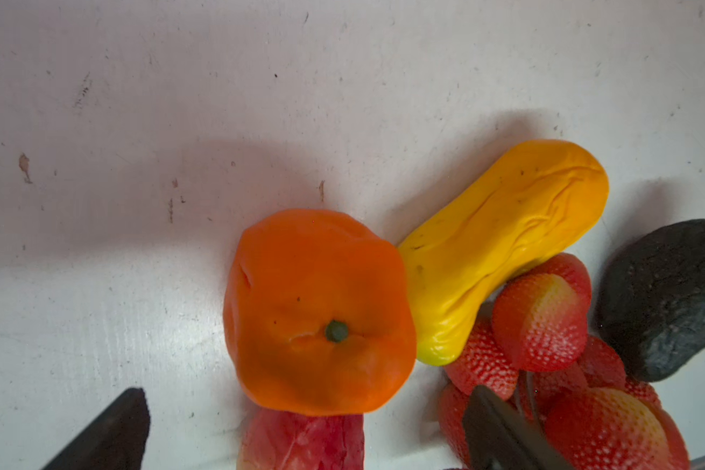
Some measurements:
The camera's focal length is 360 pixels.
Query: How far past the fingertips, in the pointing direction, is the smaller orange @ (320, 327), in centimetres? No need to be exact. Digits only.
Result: 2
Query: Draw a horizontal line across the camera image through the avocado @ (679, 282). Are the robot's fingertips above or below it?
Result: Below.
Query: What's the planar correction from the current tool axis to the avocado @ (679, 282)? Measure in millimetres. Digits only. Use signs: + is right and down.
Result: (+205, +33)
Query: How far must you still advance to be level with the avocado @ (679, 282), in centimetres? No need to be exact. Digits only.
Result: 9
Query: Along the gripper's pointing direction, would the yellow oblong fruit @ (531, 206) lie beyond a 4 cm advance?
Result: Yes.
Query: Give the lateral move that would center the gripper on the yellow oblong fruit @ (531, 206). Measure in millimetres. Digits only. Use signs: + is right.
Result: +101
